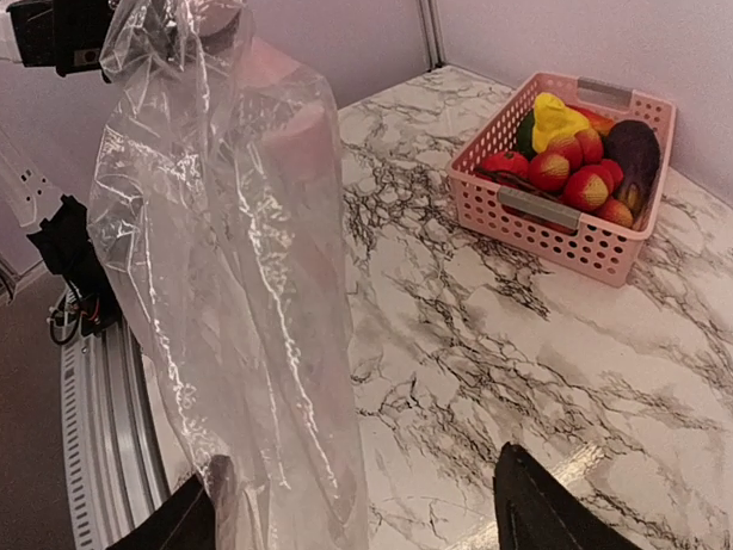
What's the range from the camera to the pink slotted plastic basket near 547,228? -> 36.2 centimeters
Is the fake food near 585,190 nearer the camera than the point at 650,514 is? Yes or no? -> no
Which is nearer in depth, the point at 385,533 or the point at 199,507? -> the point at 199,507
